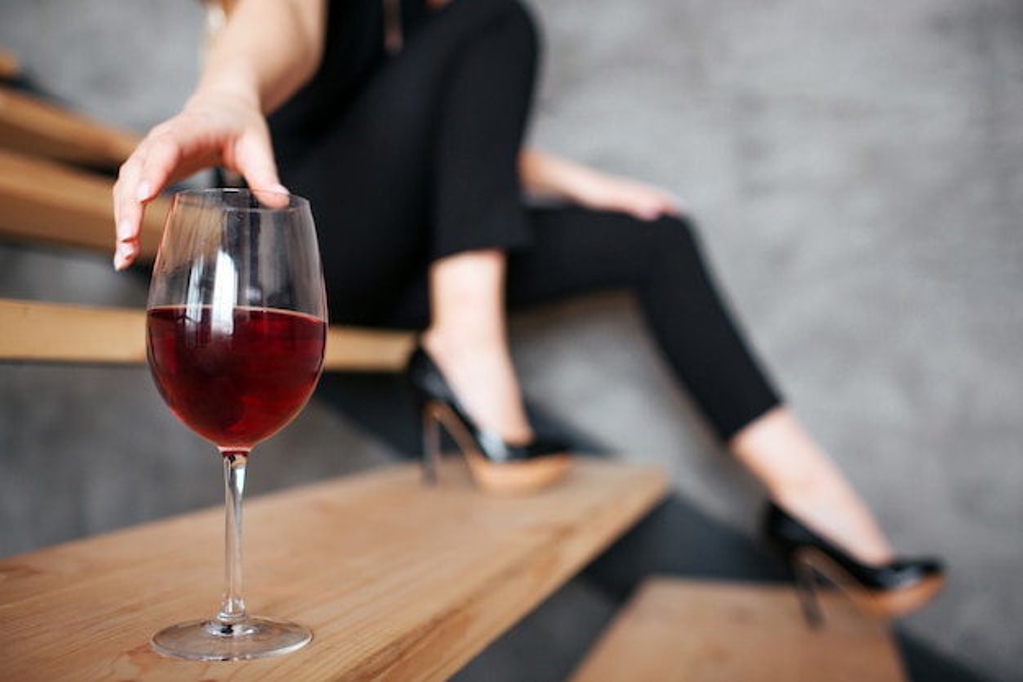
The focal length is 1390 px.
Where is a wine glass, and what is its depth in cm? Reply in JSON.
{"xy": [234, 363], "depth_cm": 71.9}
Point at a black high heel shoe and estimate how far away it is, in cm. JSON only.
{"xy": [848, 571], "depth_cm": 140.0}
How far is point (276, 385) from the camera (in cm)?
73.4
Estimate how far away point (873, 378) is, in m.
1.76
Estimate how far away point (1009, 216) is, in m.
1.71
